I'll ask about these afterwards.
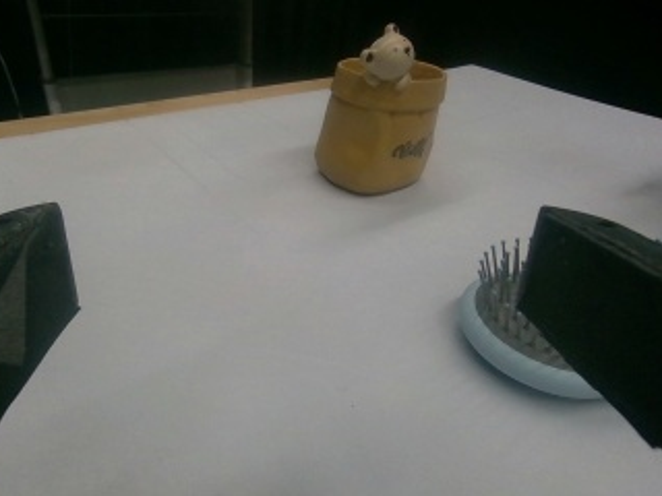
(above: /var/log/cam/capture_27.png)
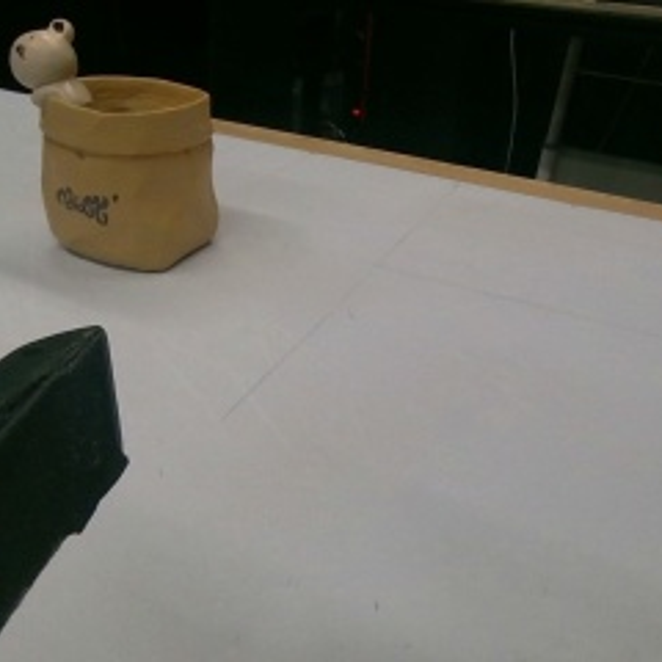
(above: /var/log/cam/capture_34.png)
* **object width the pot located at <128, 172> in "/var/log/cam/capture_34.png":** 7.9 cm.
